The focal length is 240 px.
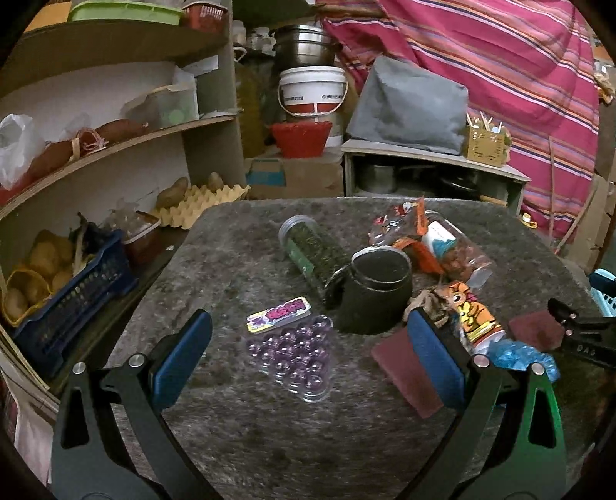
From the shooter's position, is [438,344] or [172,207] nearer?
[438,344]

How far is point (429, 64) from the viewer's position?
2.555ft

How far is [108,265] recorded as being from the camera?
0.350 metres

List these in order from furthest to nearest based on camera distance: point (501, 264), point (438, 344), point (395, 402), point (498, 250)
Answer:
point (498, 250), point (501, 264), point (395, 402), point (438, 344)

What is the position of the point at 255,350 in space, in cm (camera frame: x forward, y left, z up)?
(20.0, 4.9, -9.8)

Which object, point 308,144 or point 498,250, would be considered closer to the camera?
point 498,250

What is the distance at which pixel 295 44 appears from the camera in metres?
0.731

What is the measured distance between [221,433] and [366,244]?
31.2 centimetres

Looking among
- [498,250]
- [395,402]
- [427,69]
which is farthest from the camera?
[427,69]

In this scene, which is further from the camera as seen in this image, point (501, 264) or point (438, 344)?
point (501, 264)

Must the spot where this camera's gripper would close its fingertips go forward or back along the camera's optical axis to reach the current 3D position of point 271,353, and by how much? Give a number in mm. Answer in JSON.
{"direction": "forward", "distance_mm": 67}

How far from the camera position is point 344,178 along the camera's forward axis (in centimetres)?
85.9

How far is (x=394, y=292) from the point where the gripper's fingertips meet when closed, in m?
0.092

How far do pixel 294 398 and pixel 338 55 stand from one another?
4.374 feet

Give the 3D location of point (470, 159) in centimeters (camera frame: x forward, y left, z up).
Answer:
(68.5, -60.0, 31.8)

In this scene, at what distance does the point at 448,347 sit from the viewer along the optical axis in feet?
0.235

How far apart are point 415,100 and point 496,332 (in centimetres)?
85.3

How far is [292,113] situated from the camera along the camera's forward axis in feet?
2.942

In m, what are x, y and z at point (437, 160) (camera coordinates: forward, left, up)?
(0.682, -0.436, 0.287)

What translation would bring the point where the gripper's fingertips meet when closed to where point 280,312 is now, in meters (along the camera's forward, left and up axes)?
(0.111, 0.028, -0.036)

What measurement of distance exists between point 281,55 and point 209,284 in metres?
1.001

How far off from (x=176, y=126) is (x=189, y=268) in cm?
37.9

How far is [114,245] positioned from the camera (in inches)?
14.20

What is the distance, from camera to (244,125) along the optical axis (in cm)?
81.0

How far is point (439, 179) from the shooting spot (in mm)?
812

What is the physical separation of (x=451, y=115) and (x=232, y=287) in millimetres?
900

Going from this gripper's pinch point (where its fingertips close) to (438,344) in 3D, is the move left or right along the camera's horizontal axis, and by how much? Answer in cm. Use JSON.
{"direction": "right", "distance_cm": 5.0}
